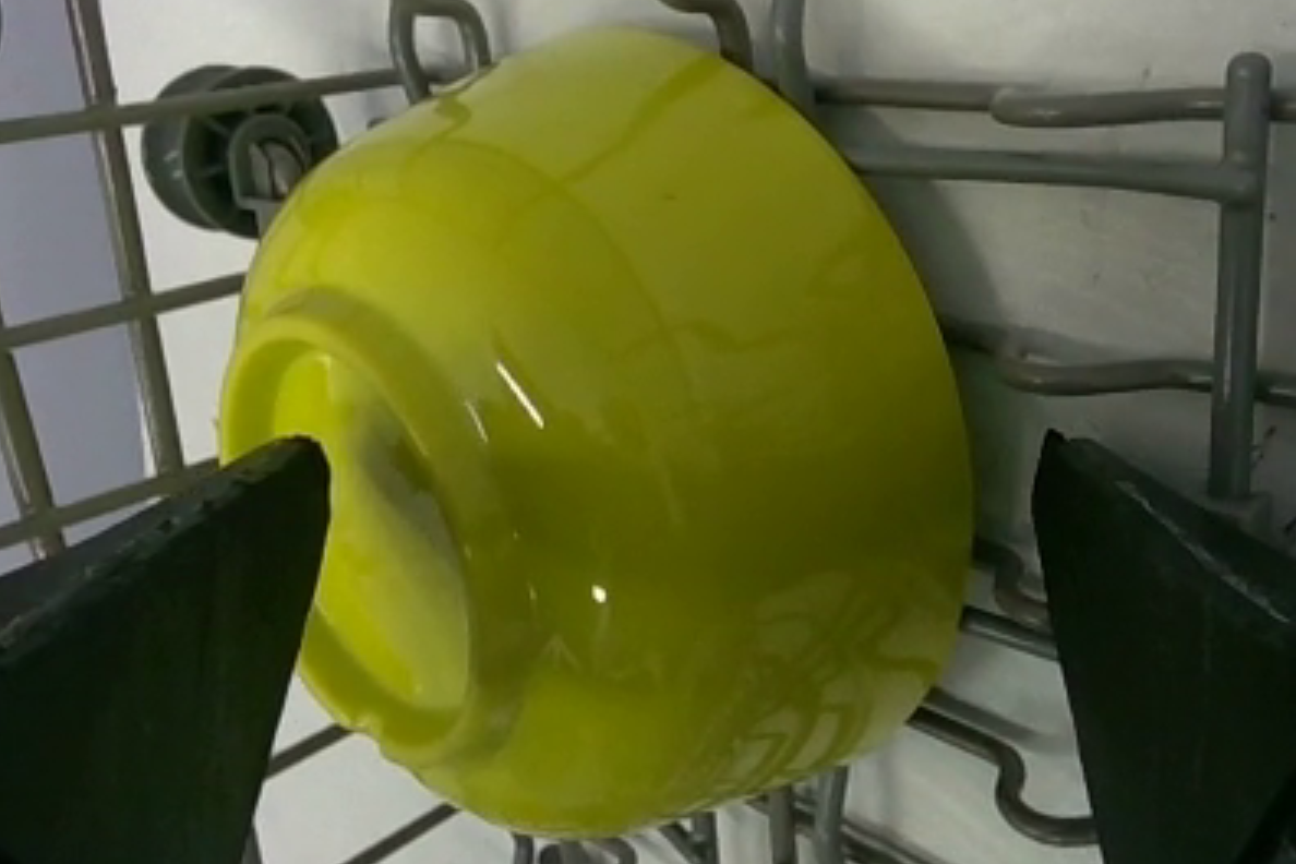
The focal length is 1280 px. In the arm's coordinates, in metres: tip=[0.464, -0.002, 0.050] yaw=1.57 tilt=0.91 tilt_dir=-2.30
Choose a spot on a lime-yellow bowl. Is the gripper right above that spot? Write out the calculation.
Lime-yellow bowl: at (600, 332)
Going straight down, the gripper lands at: (670, 534)
Error right in the image ≈ 0.003 m
Error up in the image ≈ 0.028 m
Image right, in the arm's axes = (cos(yaw), sin(yaw)) = (cos(1.57), sin(1.57)) = (0.001, 1.000)
Image up, in the arm's axes = (-sin(yaw), cos(yaw)) = (-1.000, 0.001)
Move = error right × image right + error up × image up = 0.003 × (0.001, 1.000) + 0.028 × (-1.000, 0.001) = (-0.028, 0.003) m
New position = tip + move = (0.464, -0.002) + (-0.028, 0.003) = (0.436, 0.001) m
Distance to move = √((-0.028)² + 0.003²) = 0.028 m
Lined up (within 0.02 m)? 0.028 ≥ 0.02, so no
